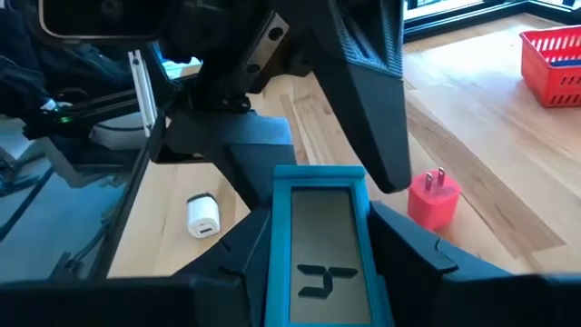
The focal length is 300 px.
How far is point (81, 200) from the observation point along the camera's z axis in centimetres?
177.0

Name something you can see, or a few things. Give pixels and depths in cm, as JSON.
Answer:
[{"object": "blue timer", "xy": [320, 250], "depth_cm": 9.1}]

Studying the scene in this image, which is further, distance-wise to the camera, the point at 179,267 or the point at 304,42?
the point at 179,267

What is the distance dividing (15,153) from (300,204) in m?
3.188

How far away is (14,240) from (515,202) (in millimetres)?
2269

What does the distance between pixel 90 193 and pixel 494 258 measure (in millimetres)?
2134

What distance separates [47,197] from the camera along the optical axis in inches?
73.55

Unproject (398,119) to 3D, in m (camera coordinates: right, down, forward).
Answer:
(0.030, -0.013, 0.086)

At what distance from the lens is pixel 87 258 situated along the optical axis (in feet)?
0.962

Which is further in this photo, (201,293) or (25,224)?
(25,224)

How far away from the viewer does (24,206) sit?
6.028ft

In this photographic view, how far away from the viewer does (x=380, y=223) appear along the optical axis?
0.299 feet

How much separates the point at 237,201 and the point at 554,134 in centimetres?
35.9

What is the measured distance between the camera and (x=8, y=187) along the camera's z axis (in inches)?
80.91

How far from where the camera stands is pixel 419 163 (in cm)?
32.8

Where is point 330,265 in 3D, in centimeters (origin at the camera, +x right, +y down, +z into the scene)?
(1.0, 3.0, 8.8)

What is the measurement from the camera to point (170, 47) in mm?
118

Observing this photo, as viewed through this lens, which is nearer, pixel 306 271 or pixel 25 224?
pixel 306 271
